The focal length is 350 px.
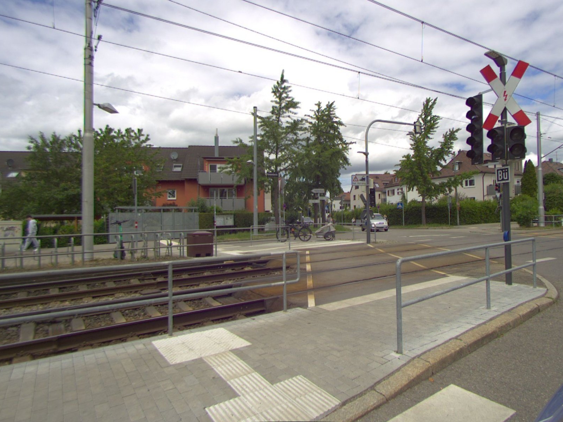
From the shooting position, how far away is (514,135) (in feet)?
20.9

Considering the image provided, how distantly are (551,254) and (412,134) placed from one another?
25486 millimetres

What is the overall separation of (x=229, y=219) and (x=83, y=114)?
702 inches

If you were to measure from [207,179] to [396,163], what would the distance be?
20157 mm

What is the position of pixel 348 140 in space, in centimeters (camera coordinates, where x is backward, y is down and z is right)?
(-3236, -633, 632)

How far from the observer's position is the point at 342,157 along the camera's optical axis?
30748 mm

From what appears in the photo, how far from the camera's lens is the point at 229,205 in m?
36.4

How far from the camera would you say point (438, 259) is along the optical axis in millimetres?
10474

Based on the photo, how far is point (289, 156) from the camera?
26.0 metres

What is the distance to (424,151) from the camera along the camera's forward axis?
114 feet

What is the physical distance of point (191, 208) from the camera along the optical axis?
27646mm

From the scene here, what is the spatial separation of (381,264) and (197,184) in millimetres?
31434

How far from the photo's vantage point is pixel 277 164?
25.7 m

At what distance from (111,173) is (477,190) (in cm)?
4913

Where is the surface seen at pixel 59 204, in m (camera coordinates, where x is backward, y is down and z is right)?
(-24.02, -0.39, -14.79)

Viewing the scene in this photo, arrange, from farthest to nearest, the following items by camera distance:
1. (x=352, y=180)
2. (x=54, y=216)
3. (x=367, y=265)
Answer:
(x=54, y=216), (x=352, y=180), (x=367, y=265)

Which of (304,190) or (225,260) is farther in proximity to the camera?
(304,190)

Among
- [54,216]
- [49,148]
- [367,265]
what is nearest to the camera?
[367,265]

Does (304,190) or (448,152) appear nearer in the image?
(304,190)

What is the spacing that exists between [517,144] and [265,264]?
25.9 feet

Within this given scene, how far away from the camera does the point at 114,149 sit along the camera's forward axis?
27.0 metres

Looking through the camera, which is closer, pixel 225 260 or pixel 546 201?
pixel 225 260

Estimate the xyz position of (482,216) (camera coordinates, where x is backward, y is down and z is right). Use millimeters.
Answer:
(-40762, 652, 24016)
